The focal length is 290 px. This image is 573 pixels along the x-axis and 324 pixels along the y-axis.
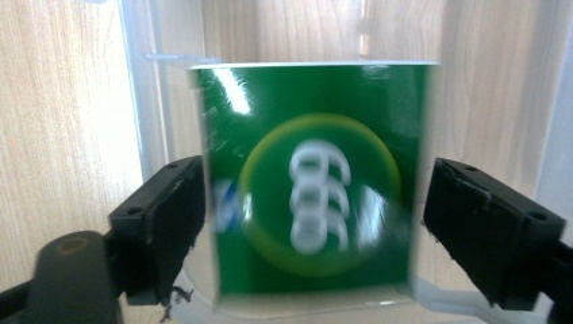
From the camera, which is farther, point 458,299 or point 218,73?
point 458,299

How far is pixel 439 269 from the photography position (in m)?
0.231

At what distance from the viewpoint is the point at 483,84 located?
0.197 m

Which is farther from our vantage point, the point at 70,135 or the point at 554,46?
the point at 554,46

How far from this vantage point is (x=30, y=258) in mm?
191

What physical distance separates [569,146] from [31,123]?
0.363 metres

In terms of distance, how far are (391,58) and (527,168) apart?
137mm

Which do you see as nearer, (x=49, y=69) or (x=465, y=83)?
(x=49, y=69)

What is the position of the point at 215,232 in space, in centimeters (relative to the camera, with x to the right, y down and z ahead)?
(-2.1, 2.1, 8.5)

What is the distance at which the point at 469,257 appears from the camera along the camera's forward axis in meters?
0.080

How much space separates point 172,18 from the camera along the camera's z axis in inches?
6.53

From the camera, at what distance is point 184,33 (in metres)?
0.169

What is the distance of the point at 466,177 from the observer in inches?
3.24

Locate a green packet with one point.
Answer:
[314,203]

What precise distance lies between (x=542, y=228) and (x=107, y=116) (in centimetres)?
20.2

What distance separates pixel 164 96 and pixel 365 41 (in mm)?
127

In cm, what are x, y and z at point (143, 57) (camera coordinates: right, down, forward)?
(-8.2, -6.0, 16.9)

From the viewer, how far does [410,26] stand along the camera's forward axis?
0.182 meters
